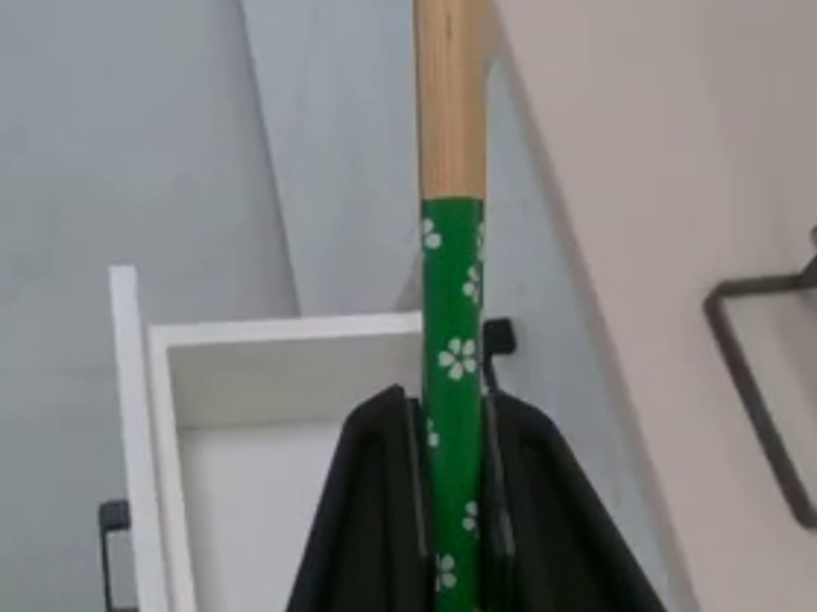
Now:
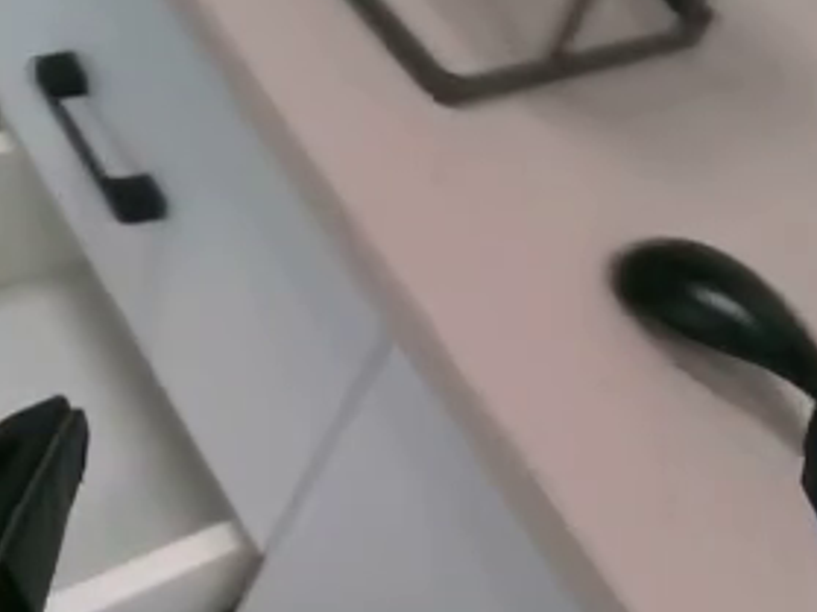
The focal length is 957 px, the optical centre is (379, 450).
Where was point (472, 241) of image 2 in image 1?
out of view
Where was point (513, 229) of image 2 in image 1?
out of view
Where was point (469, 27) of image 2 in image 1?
out of view
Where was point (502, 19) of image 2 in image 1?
out of view
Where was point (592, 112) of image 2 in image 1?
out of view
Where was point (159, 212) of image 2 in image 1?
hidden
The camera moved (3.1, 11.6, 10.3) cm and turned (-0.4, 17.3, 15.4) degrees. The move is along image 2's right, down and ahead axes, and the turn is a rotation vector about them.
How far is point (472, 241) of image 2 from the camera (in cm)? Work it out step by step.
Match in image 1: out of view, so can't triangulate
Estimated depth ≈ 30.0 cm
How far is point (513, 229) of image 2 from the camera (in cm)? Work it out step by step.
Match in image 1: out of view, so can't triangulate
Estimated depth ≈ 30.9 cm
